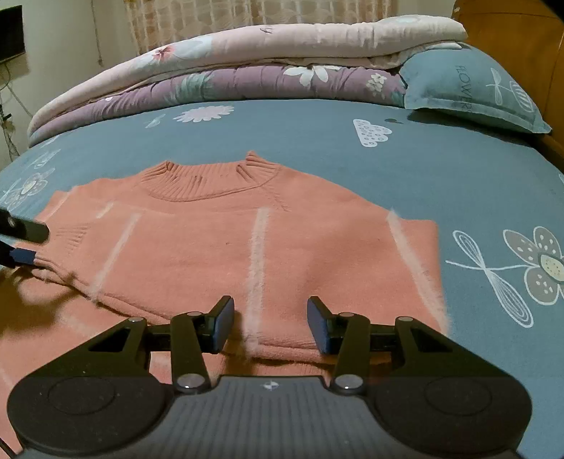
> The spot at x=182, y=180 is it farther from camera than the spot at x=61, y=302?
yes
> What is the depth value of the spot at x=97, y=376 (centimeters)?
4.5 cm
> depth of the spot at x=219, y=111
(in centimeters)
59.2 cm
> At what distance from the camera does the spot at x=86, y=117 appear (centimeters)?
75.4 cm
